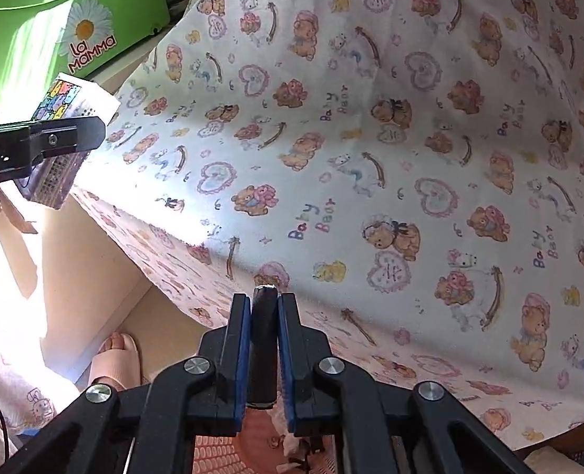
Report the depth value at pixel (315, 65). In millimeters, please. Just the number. 273
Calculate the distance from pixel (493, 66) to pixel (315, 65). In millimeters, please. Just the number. 165
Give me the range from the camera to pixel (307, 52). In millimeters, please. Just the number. 269
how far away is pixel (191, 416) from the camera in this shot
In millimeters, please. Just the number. 61
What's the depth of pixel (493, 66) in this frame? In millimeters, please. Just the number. 203
